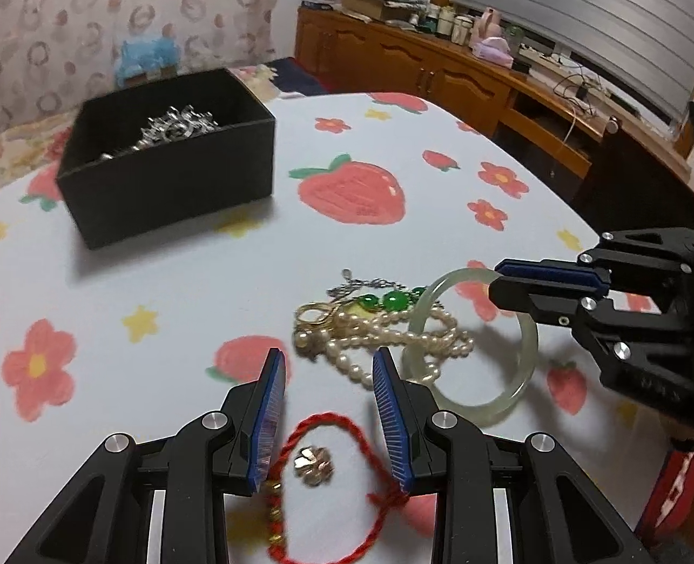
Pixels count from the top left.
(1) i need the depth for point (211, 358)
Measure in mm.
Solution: 137 mm
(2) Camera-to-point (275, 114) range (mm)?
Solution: 289 mm
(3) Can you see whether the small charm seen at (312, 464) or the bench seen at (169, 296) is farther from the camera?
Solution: the bench
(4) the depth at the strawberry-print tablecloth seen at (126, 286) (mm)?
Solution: 149 mm
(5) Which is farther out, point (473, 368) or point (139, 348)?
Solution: point (473, 368)
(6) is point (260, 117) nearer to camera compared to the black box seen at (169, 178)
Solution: no
